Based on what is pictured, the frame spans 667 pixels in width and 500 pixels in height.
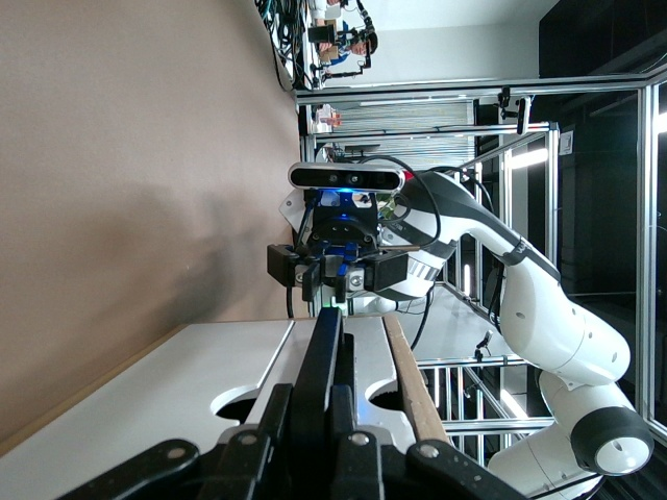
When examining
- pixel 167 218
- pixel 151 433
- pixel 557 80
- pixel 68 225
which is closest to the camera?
pixel 151 433

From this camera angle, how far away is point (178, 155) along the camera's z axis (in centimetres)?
40.7

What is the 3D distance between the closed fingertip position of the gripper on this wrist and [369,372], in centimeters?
9.9

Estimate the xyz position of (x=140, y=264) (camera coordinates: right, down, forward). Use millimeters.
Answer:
(-159, 8, 325)

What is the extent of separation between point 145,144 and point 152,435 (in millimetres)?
246

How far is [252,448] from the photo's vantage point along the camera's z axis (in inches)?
4.38

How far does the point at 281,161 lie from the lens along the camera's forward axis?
1.039m

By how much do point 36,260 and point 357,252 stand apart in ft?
0.822

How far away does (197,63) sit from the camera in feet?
1.549

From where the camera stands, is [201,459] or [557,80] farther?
[557,80]

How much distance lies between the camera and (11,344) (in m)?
0.200

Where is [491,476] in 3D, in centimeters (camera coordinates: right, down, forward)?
(3.8, 5.5, 9.9)

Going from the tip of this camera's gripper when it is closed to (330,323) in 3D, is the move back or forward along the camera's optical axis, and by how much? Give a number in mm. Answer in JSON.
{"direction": "forward", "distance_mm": 46}

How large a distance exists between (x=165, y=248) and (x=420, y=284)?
32.4 centimetres

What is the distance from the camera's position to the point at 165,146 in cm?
37.9

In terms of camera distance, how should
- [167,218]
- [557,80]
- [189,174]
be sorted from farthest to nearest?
[557,80]
[189,174]
[167,218]

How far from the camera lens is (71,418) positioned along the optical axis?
21.3 centimetres

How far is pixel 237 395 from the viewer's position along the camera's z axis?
0.241m

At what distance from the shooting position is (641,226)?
4.414ft

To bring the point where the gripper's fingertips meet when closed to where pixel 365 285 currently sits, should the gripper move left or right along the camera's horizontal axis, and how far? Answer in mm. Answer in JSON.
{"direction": "right", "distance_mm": 37}

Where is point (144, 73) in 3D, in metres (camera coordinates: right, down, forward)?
(-0.165, -0.156, 0.344)

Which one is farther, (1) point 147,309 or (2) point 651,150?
(2) point 651,150

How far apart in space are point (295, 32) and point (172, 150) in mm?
885

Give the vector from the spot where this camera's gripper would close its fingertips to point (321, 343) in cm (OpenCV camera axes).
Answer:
(0.3, -2.2, 2.0)

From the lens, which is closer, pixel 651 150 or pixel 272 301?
pixel 272 301

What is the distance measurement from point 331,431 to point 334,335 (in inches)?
2.64

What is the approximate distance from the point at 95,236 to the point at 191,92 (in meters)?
0.247
